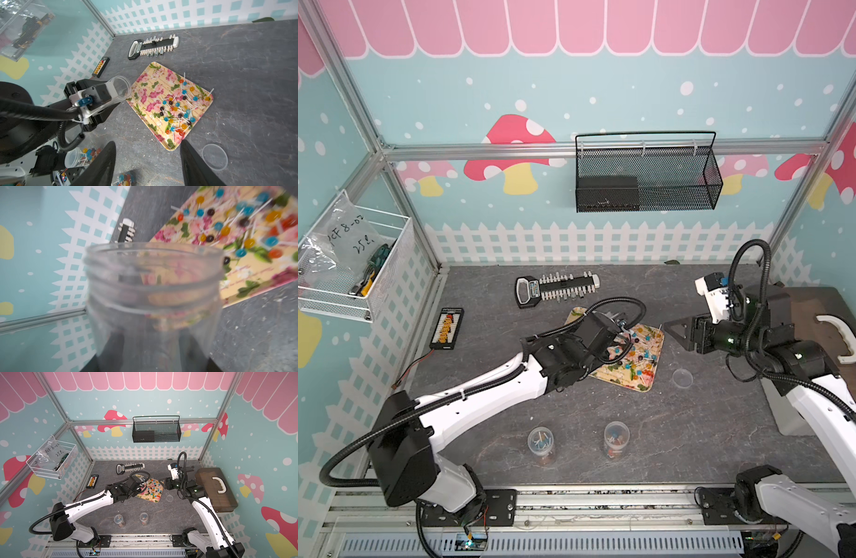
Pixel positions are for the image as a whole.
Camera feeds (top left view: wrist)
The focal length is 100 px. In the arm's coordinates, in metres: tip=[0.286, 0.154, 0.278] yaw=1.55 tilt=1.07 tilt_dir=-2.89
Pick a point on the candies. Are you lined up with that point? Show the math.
Candies: at (177, 109)
Where the gripper would land if lowered straight down: (187, 155)
Gap right in the image ≈ -0.008 m
Gap up in the image ≈ 0.126 m
Image right, in the arm's axes = (cos(yaw), sin(yaw)) = (cos(1.55), sin(1.55)) = (0.021, 1.000)
Image up, in the arm's axes = (-sin(yaw), cos(yaw)) = (-1.000, 0.021)
Move = gap right × image right + gap up × image up = -0.008 × (0.021, 1.000) + 0.126 × (-1.000, 0.021) = (-0.126, -0.005) m
New position = tip + move = (0.286, 0.154) + (-0.126, -0.005) = (0.160, 0.149) m
Length of the move = √((-0.126)² + (-0.005)²) = 0.126 m
Lined up (within 0.02 m)? 0.126 ≥ 0.02, so no
